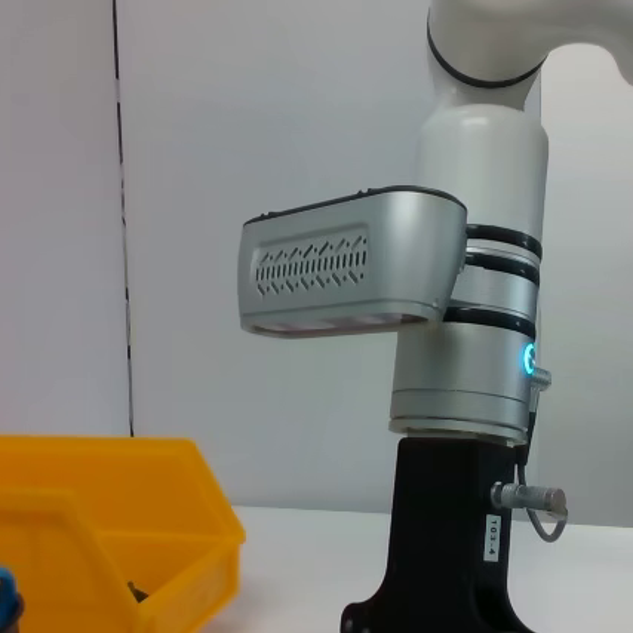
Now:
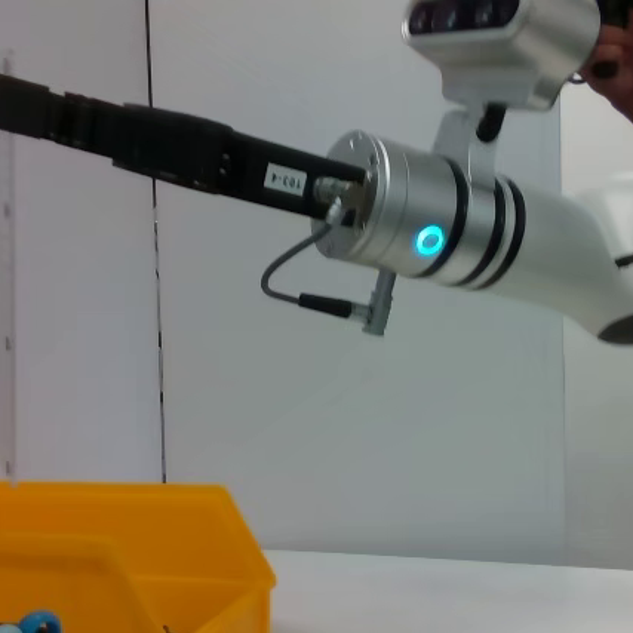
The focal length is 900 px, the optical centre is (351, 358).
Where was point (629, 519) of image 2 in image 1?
[598, 477]
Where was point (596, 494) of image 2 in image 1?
[567, 452]
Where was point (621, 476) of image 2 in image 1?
[592, 435]
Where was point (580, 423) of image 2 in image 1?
[552, 382]
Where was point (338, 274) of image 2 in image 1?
hidden
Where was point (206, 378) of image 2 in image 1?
[175, 332]
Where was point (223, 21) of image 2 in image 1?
out of view
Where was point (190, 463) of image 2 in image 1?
[159, 418]
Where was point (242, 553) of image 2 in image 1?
[210, 508]
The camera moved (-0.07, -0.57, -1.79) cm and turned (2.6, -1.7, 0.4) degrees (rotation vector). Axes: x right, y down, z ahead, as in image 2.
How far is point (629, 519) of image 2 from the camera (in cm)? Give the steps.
Same point in image 1: (598, 477)
Lens distortion: small
With the camera's turn undone = (598, 477) rotated by (-2.6, 1.7, -0.4) degrees = (630, 518)
Shift in x = 630 - 629 = 1 px, too small to triangulate
Depth ~ 248.1 cm
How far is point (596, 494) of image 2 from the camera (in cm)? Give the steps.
Same point in image 1: (567, 452)
Lens distortion: small
With the camera's turn undone = (567, 452) rotated by (-2.6, 1.7, -0.4) degrees = (598, 493)
Shift in x = 598 - 596 = 2 px, too small to triangulate
Depth ~ 250.0 cm
